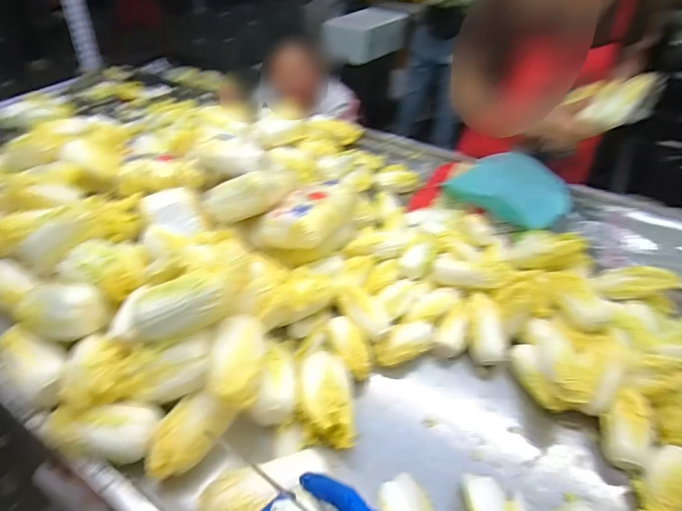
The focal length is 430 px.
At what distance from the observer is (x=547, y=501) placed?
56.6 cm

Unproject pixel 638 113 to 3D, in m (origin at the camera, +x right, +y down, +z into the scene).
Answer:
(0.621, -0.300, 0.981)

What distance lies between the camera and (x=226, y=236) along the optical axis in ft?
2.216

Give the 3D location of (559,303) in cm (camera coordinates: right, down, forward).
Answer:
(35.6, 8.0, 75.7)

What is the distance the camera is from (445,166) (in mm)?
1204

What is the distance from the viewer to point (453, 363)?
714mm

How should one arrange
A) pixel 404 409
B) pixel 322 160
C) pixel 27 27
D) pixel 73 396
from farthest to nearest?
pixel 27 27 > pixel 322 160 > pixel 404 409 > pixel 73 396

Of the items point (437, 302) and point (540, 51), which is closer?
point (437, 302)

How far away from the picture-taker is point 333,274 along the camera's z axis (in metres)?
0.794

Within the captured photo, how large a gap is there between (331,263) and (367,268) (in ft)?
0.222

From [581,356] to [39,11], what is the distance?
8.354 ft

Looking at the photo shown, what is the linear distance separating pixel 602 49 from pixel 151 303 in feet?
3.853

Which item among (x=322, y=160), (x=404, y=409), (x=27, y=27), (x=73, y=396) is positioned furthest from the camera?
(x=27, y=27)

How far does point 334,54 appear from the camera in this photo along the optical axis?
245.2cm

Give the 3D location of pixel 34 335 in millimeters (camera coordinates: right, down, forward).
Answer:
(-451, 119, 591)

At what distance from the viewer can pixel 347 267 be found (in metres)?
0.799

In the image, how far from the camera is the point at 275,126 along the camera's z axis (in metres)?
1.143

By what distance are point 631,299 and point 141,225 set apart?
891mm

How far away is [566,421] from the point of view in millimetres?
666

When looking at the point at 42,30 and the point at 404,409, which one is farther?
the point at 42,30

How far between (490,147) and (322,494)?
1.145 meters

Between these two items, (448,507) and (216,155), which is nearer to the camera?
(448,507)

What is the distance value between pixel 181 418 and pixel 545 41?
1.172m
